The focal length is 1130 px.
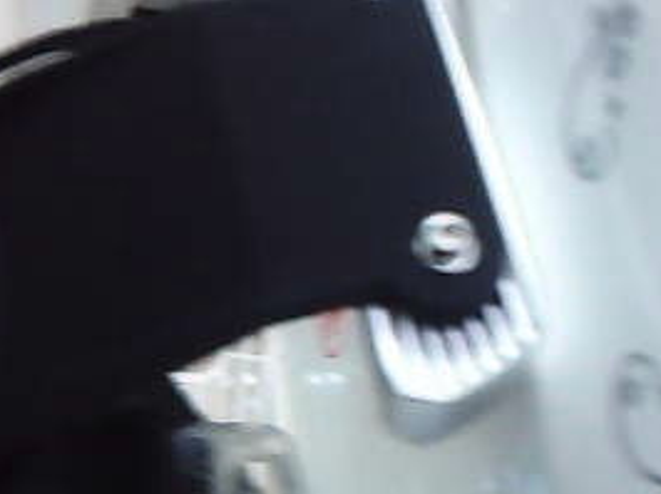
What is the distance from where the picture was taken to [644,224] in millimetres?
139

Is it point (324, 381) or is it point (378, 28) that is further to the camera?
point (324, 381)

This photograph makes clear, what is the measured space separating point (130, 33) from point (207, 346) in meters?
0.047

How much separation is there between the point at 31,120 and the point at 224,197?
0.036m

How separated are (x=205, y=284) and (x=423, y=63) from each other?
0.043 m

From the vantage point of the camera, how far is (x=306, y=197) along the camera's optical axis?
0.148m

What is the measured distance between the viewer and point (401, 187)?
0.490 feet

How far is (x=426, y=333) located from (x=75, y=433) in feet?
0.189

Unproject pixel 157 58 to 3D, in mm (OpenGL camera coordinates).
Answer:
(-23, 25, -160)

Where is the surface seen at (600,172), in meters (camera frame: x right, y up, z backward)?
(0.036, 0.010, -0.149)

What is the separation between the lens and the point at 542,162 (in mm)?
162

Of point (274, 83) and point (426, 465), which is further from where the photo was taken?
point (426, 465)

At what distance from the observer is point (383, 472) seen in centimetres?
32.2

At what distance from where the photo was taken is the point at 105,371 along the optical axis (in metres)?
0.148

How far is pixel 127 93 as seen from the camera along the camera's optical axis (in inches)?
6.34

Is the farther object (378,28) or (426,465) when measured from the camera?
(426,465)

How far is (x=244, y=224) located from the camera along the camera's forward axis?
146 mm

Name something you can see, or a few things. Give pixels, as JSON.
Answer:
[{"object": "mug", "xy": [262, 490]}]
